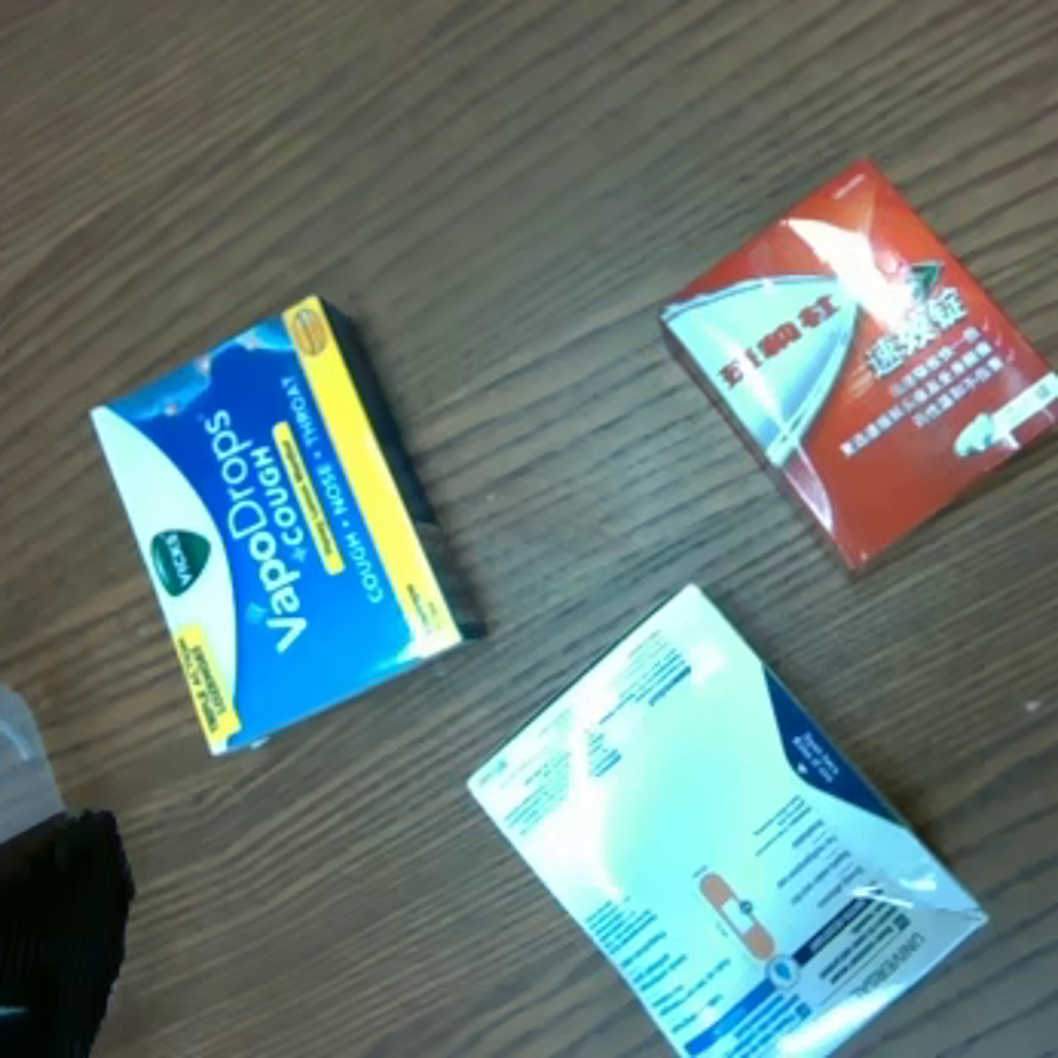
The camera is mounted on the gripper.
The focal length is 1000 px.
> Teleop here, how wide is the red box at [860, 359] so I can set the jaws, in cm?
7.1 cm
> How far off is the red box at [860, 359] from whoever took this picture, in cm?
25.9 cm
